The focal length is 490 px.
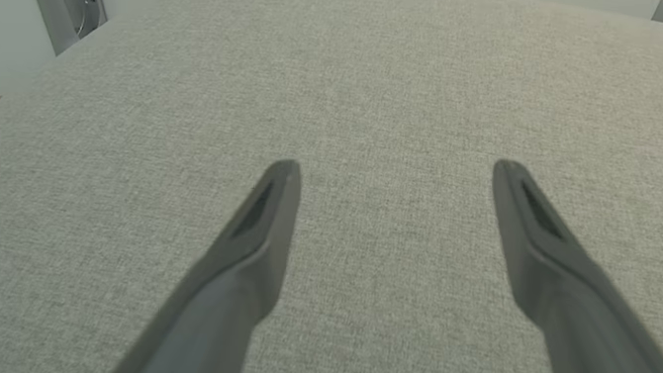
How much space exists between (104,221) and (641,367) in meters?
0.220

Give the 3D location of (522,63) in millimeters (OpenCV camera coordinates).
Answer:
(136, -87, 326)

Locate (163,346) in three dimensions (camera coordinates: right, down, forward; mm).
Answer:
(-22, 21, 67)

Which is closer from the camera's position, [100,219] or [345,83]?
[100,219]

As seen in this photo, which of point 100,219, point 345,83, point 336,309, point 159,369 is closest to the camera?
point 159,369

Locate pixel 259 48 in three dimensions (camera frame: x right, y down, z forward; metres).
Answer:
(-0.049, -0.095, 0.332)

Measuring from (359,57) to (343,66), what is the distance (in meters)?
0.018

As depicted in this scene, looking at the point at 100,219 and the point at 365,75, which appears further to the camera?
the point at 365,75

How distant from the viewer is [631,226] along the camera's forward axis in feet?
0.732

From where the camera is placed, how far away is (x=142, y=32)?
1.191 feet

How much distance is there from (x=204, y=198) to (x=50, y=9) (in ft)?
2.370

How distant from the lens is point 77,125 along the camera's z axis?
0.903ft

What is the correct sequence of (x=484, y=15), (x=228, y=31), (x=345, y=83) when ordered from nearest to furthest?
(x=345, y=83) < (x=228, y=31) < (x=484, y=15)

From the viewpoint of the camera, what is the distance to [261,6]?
1.274ft

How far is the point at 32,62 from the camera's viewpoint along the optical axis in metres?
0.768

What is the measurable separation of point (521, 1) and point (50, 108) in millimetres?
388

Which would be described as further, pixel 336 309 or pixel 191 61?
pixel 191 61

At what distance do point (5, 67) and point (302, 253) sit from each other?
70.7cm

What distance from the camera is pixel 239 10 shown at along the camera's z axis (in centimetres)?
38.3

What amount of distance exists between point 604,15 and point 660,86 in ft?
0.454

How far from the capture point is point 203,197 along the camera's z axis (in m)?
0.235

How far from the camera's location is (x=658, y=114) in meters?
0.285

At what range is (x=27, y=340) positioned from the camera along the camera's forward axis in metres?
0.195
